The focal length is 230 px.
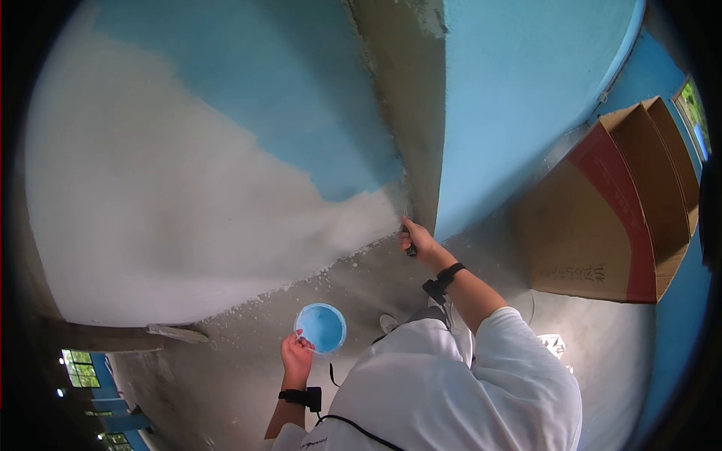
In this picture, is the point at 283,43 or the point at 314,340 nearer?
the point at 283,43

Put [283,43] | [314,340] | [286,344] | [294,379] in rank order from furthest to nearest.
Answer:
[314,340] > [286,344] > [294,379] > [283,43]

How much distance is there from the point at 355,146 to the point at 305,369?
1.922 feet

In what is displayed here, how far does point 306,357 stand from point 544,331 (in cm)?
148.9

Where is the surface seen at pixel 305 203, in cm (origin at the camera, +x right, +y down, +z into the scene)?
(-17.9, -3.2, 69.0)

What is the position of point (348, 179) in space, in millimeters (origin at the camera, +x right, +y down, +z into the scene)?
(-45, -101, 669)

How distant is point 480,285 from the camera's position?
0.404 metres

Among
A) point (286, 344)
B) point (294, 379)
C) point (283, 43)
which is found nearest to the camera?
point (283, 43)

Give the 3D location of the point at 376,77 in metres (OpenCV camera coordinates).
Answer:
(0.022, -0.254, 0.378)

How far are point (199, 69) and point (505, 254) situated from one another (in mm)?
1550

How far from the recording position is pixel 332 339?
693 mm

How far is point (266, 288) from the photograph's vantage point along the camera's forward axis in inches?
60.93

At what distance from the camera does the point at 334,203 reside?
789 millimetres

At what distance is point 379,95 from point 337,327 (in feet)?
2.177

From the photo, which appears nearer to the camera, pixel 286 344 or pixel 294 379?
pixel 294 379

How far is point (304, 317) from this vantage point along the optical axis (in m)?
0.716

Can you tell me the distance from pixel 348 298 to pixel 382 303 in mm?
230

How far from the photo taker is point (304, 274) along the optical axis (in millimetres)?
1561

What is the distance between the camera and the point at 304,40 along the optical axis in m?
0.255

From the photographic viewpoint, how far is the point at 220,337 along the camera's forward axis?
1.650 m

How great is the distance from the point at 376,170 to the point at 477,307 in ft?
1.548

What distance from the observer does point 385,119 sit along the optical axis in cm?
50.3

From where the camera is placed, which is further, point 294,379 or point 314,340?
point 314,340
